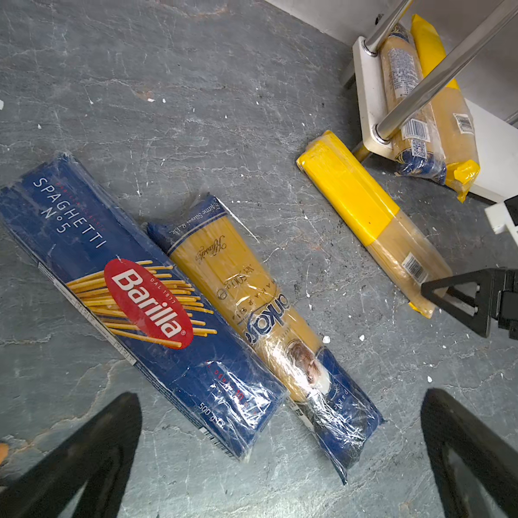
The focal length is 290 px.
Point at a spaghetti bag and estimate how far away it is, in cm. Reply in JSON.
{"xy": [201, 241], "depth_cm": 26.7}
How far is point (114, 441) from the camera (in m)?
0.083
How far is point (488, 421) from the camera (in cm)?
39.4
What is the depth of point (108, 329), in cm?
21.4
